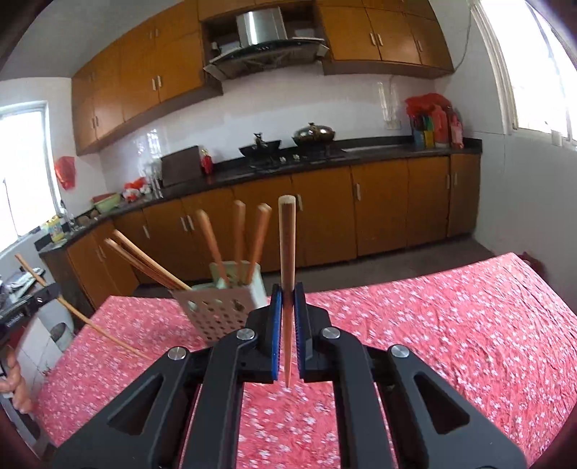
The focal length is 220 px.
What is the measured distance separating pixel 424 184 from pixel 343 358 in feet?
5.36

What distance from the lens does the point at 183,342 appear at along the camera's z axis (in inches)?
14.59

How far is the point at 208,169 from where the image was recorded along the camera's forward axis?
1.81 m

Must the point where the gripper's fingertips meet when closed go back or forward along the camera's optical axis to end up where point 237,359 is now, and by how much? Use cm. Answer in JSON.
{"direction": "back", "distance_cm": 6.5}

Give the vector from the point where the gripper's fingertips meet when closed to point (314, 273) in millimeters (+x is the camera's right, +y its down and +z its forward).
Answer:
(191, 245, 1472)

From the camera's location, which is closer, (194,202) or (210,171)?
(194,202)

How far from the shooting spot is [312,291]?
4.664ft

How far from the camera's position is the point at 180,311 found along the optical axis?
1.506ft

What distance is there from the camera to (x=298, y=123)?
68.09 inches

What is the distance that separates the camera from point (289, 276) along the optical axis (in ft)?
0.35

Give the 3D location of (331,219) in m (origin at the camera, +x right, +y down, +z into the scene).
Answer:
(0.287, -0.103, 1.466)

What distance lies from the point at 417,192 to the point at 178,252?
1.83 meters

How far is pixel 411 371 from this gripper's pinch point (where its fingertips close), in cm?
8.5

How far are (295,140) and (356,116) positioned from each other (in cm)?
67.3

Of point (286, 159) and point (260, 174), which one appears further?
point (286, 159)

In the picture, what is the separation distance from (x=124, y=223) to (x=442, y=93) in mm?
3114

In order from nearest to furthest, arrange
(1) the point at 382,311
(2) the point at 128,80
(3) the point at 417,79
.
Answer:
(1) the point at 382,311 < (2) the point at 128,80 < (3) the point at 417,79

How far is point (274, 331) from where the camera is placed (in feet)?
0.27

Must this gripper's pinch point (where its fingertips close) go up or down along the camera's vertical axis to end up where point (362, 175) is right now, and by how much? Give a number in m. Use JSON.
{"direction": "up", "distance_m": 0.417}

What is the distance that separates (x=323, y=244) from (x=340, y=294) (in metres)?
1.12

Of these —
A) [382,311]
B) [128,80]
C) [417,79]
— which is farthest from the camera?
[417,79]

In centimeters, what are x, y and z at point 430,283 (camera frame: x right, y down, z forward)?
(31.0, 10.6, 40.5)

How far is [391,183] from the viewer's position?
1349mm

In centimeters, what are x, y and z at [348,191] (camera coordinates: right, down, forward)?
(39.2, -27.7, 138.6)

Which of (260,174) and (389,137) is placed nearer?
(260,174)

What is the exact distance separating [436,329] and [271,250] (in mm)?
1331

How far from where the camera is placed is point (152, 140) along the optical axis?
5.788 feet
